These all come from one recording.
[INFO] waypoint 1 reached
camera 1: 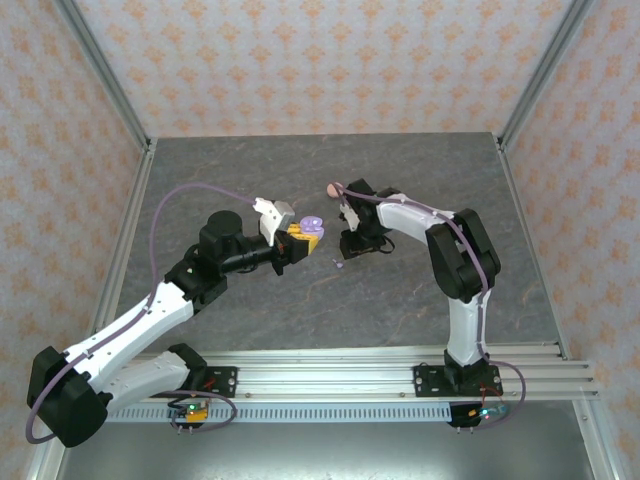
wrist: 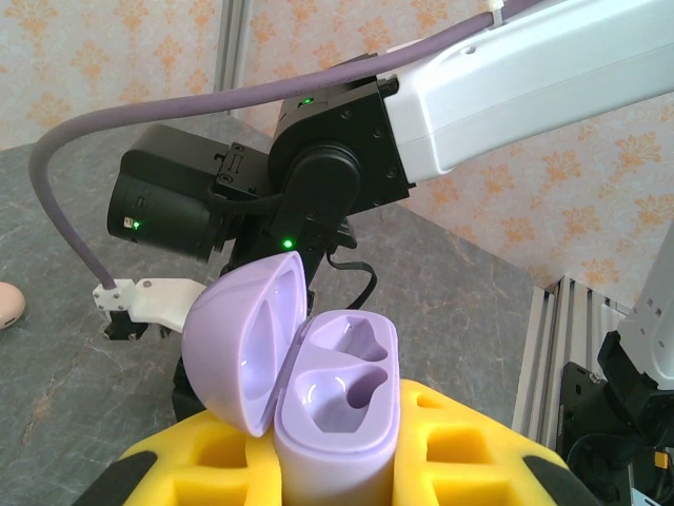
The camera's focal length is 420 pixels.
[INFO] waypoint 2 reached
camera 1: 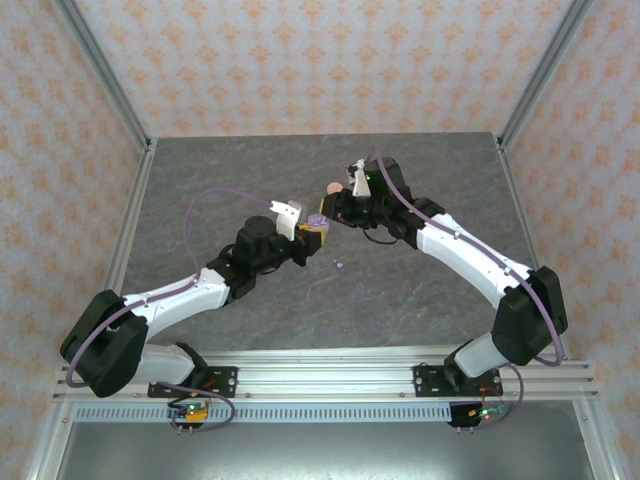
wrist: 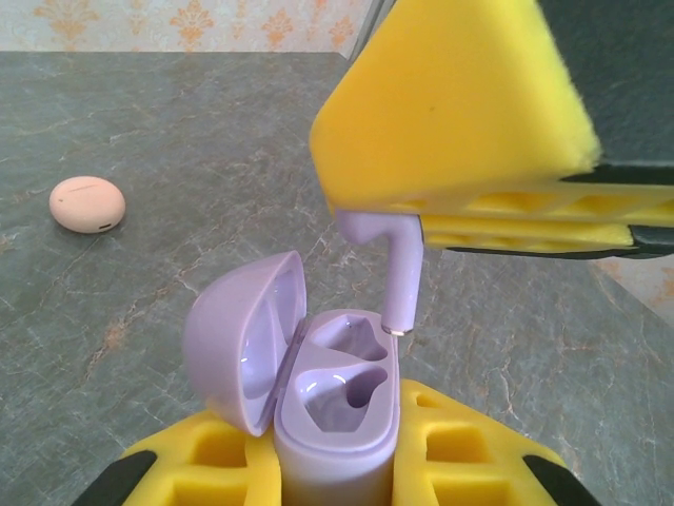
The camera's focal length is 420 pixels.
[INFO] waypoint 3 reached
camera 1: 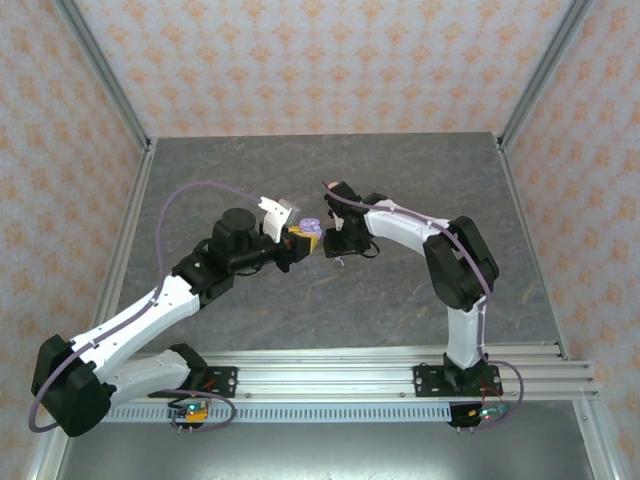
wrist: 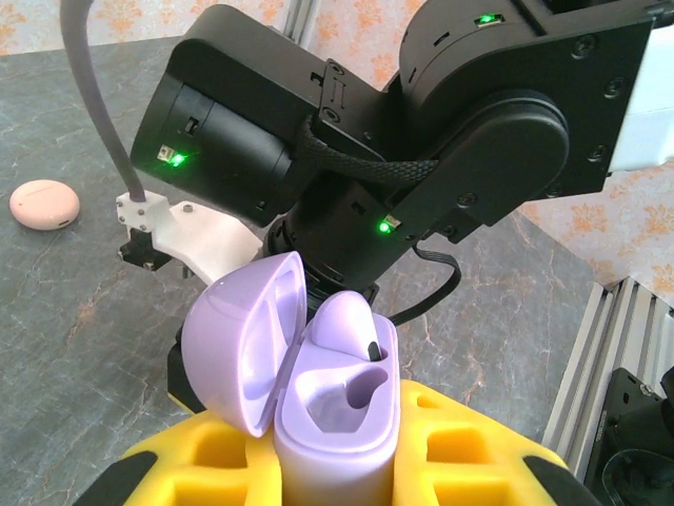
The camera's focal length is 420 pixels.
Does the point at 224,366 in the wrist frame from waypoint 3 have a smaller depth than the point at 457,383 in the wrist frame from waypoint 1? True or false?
true

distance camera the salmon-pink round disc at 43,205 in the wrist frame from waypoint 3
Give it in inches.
13.5 in

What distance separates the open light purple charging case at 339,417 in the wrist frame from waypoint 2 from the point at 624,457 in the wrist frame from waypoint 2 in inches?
16.2 in

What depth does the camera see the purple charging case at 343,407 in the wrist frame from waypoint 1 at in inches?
3.0 in

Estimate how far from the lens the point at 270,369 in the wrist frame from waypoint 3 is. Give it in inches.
2.9 in

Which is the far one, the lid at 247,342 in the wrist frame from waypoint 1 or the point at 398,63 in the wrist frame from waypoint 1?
the point at 398,63 in the wrist frame from waypoint 1

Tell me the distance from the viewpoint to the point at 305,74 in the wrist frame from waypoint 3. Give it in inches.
6.0 in

